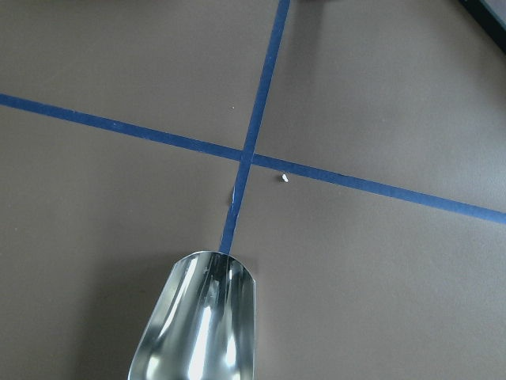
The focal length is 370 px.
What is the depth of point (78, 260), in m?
0.33
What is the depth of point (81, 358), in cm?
32.1
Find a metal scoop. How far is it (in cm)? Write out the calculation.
Position in the image: (199, 332)
Opposite edges: (151, 315), (254, 315)
Size in pixels = 254 − 151 = 103 px
Actual size ≈ 8.7 cm
Depth = focal length × actual size ÷ size in pixels = 370 × 8.7 ÷ 103 = 31.3 cm
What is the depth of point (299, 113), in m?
0.34
